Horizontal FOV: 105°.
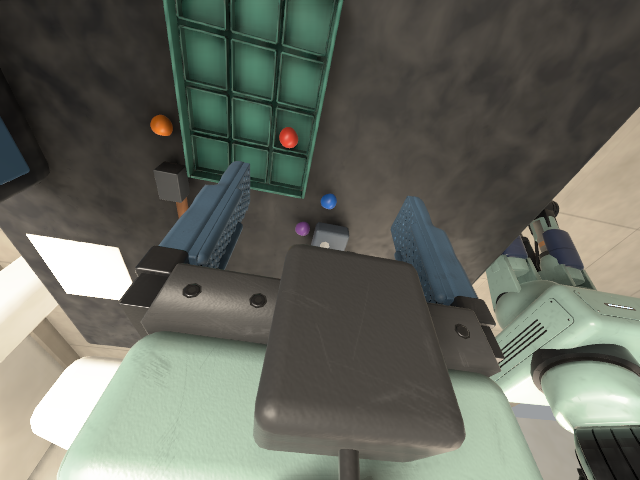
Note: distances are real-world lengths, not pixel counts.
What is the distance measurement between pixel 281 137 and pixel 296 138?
0.061 feet

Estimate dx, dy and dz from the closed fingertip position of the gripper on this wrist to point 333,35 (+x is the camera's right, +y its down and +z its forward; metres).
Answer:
(0.009, -0.171, 0.081)

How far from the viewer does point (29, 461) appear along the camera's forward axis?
2.13 m

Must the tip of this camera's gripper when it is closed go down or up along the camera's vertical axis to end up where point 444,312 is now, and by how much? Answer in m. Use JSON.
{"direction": "down", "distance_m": 0.049}

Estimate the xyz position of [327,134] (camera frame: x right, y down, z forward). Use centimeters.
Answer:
(1.0, -13.8, 32.4)

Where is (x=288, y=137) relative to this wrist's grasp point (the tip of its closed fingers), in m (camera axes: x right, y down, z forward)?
(-0.042, -0.099, 0.145)

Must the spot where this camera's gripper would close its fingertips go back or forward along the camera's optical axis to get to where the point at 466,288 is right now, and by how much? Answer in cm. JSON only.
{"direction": "back", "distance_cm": 5.5}

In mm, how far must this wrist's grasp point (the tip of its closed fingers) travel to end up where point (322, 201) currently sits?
217

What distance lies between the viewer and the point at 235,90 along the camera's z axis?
0.28 meters

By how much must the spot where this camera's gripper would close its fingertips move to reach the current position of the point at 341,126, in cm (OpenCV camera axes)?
(2.4, -12.0, 16.1)

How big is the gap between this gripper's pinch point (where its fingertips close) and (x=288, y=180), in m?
0.22

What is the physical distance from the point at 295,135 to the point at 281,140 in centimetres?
1.8

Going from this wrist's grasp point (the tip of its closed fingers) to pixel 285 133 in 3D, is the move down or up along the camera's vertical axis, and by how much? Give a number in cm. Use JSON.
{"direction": "up", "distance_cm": 10.4}

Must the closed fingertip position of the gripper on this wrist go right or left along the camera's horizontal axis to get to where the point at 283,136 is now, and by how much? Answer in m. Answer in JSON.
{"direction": "left", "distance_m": 0.049}

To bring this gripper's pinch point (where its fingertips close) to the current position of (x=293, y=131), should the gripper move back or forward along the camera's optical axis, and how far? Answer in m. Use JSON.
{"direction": "forward", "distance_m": 0.147}

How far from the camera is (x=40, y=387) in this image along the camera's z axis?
2114mm

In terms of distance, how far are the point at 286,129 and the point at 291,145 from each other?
1.9cm

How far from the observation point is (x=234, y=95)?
29.2 cm

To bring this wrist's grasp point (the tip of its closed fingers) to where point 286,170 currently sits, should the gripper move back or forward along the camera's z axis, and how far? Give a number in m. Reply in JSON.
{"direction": "forward", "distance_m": 0.195}

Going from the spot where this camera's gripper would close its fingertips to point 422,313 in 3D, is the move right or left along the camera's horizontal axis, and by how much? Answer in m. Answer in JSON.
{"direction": "right", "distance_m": 0.016}
